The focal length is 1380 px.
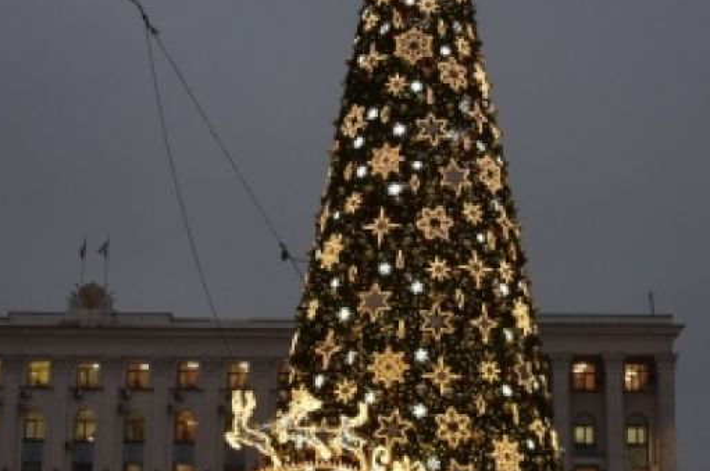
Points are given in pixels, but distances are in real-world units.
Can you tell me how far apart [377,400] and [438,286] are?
2.14 m

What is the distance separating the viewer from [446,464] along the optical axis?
895 inches

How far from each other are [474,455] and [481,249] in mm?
3434

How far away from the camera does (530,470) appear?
23.4 meters

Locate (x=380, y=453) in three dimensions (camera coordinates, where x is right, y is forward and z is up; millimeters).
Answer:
(317, 17292, -2722)

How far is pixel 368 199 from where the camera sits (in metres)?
23.4

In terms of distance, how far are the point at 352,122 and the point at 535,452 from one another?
6.46m

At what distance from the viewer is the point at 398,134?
23418mm

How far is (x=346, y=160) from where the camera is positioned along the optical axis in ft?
78.1

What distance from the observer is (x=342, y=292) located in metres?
23.3

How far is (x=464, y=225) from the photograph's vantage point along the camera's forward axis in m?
23.3

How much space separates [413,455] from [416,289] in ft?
8.90

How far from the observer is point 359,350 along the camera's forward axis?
23.0 meters

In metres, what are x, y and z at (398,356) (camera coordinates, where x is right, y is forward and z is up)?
(0.72, 22.87, -2.00)

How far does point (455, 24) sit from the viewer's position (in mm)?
24060

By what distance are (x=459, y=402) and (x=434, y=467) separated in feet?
3.76

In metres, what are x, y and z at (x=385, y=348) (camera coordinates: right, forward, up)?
(0.51, 22.93, -1.86)

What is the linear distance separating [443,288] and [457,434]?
7.93 feet
